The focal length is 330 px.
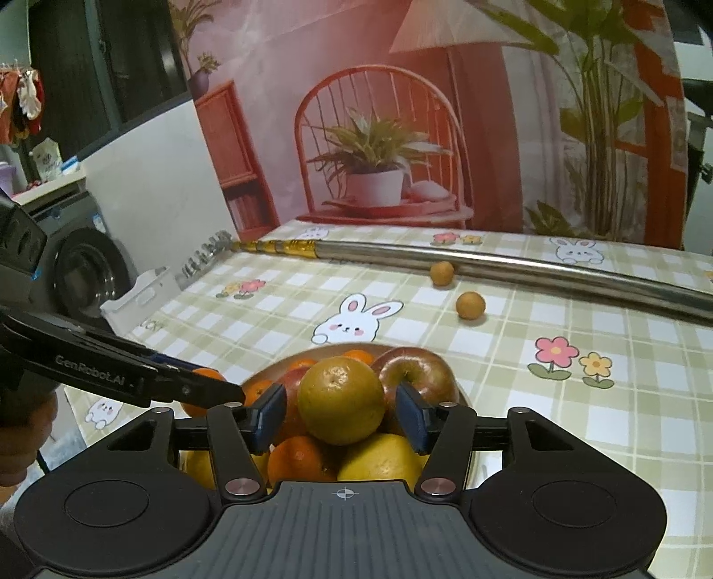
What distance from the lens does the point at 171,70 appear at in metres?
1.216

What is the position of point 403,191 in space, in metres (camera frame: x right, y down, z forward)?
(0.138, -0.277, 0.724)

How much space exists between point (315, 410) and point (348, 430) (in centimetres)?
1.4

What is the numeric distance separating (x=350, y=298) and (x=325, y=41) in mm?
611

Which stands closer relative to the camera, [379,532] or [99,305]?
[379,532]

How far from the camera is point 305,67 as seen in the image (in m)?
0.622

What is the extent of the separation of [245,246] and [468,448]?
0.644 meters

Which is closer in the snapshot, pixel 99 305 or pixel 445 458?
pixel 445 458

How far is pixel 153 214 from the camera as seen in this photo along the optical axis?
132.5 centimetres

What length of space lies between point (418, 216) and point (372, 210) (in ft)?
0.383

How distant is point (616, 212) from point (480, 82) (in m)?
0.378

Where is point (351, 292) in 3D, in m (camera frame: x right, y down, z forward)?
(0.009, -0.024, 0.415)

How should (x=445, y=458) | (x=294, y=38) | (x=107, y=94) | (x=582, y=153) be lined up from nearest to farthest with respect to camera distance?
(x=445, y=458) → (x=582, y=153) → (x=294, y=38) → (x=107, y=94)

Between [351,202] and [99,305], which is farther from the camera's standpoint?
[99,305]

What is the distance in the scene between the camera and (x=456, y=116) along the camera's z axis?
56.3 cm

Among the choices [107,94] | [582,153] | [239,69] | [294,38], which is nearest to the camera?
[582,153]

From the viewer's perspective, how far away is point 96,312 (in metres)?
1.152

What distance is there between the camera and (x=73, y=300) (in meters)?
1.082

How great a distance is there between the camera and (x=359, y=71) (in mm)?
581

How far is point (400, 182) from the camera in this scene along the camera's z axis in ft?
2.337

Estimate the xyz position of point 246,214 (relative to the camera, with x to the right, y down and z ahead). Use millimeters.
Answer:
(-304, -307, 982)

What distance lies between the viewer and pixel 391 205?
75.8 centimetres

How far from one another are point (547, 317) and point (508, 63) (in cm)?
51.2
